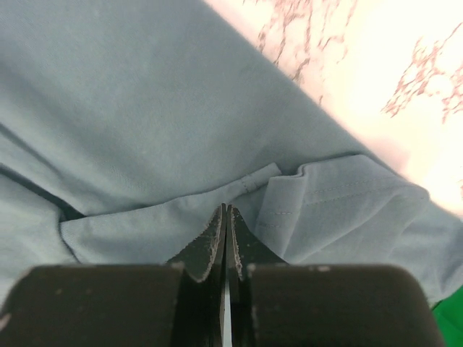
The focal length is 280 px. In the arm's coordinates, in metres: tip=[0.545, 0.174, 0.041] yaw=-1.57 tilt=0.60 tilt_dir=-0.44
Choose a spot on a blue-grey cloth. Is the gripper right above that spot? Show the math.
Blue-grey cloth: pixel (145, 118)
Spot straight below the gripper: (217, 198)
Error right in the image ≈ -0.036 m
Error up in the image ≈ 0.048 m
Image right, in the arm's axes = (cos(yaw), sin(yaw)) = (cos(-1.57), sin(-1.57)) = (0.001, -1.000)
Image up, in the arm's axes = (-sin(yaw), cos(yaw)) = (1.000, 0.001)
Move = error right × image right + error up × image up = -0.036 × (0.001, -1.000) + 0.048 × (1.000, 0.001) = (0.048, 0.036) m
Goal = tip + move = (0.545, 0.174) + (0.048, 0.036) = (0.593, 0.210) m
Distance to move = √(0.048² + 0.036²) = 0.060 m
Lined up (within 0.02 m)? 0.060 ≥ 0.02, so no
